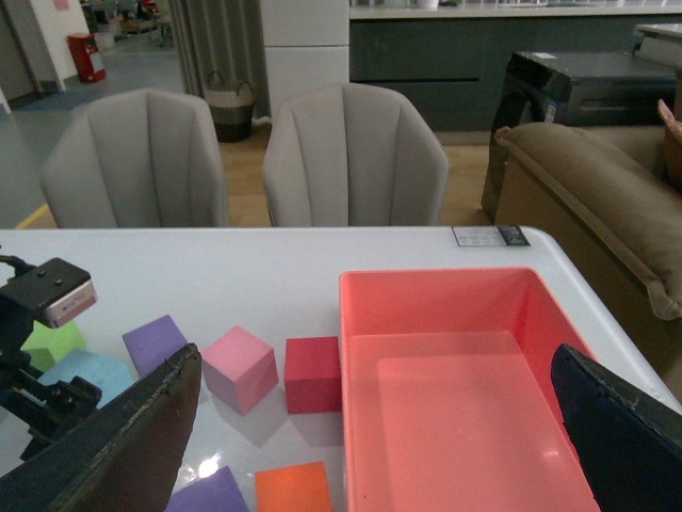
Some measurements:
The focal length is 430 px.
Does the end effector have to travel left to line up with the blue block at pixel (x=104, y=372)? Answer: Yes.
From where this photo was taken, how far away is the blue block at pixel (x=104, y=372)? (in mm) Number only. Answer: 396
camera view, up or down, to get the fingers pointed at the blue block at pixel (x=104, y=372) Answer: down
